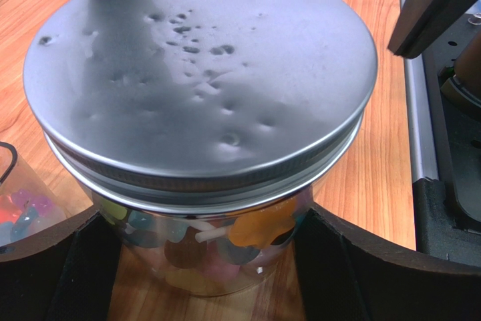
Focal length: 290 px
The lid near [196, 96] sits 97 mm from the gripper's fingertips.
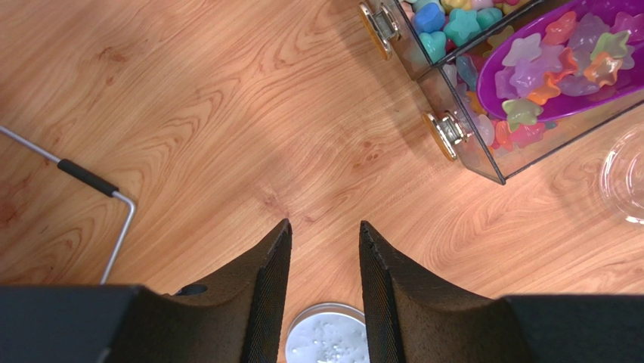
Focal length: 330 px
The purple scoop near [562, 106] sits 157 mm from the gripper's fingertips.
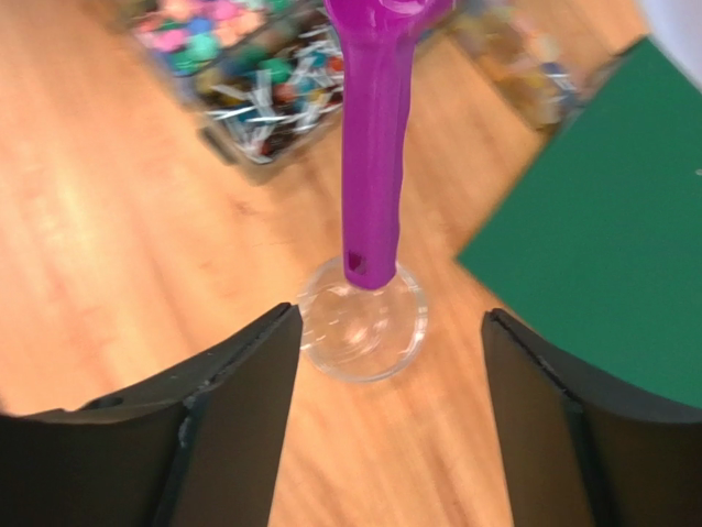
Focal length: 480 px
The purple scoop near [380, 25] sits 99 mm from the gripper's fingertips.
